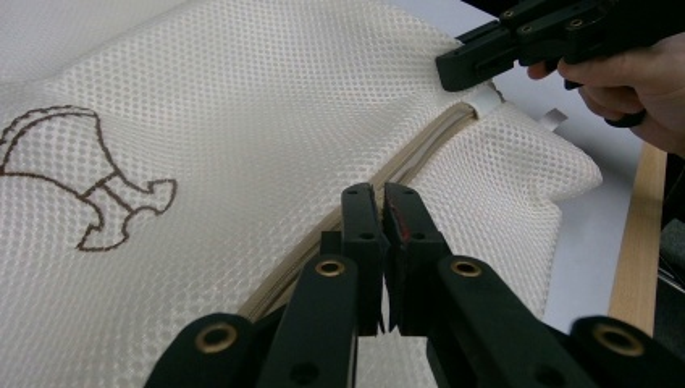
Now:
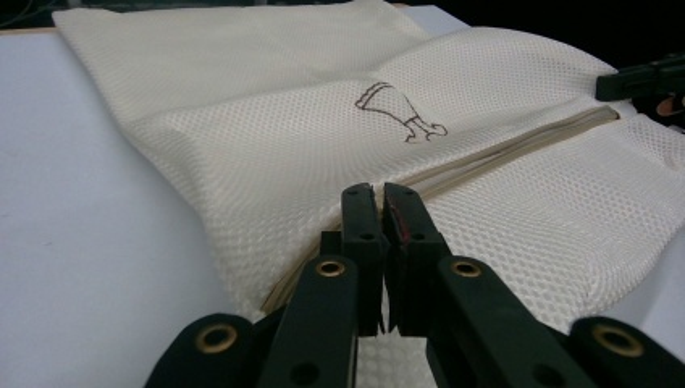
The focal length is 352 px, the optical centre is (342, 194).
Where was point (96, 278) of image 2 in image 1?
out of view
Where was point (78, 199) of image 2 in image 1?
out of view
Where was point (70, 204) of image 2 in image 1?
out of view
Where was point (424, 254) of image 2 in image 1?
on the gripper
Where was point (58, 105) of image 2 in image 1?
out of view
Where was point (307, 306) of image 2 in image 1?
on the gripper
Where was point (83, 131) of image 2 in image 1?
out of view
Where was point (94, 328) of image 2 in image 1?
out of view
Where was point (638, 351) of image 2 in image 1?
on the gripper
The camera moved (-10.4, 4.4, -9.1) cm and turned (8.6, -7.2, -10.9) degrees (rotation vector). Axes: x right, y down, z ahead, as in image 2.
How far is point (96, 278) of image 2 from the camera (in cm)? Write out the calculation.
Same point in image 1: out of view, so can't triangulate
Estimated depth ≈ 17.6 cm
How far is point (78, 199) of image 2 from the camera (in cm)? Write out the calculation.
Same point in image 1: out of view, so can't triangulate
Estimated depth ≈ 20.2 cm
